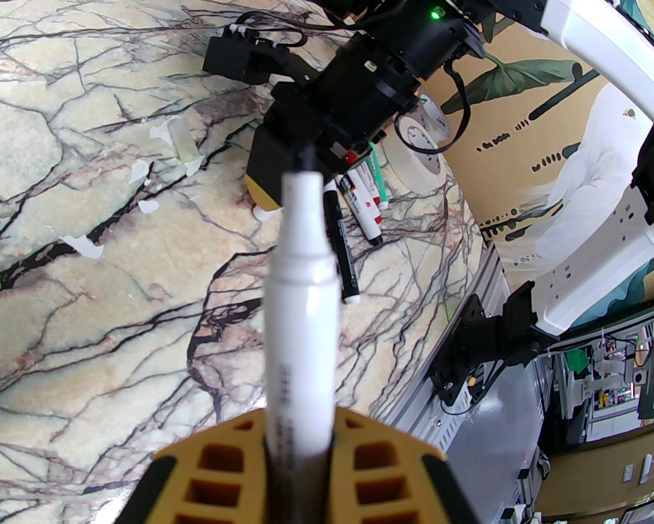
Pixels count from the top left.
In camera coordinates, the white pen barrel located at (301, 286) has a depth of 2.3 in.
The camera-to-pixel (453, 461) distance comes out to 14.0 in.
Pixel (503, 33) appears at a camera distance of 17.7 in.
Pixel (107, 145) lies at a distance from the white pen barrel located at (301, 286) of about 9.2 in.
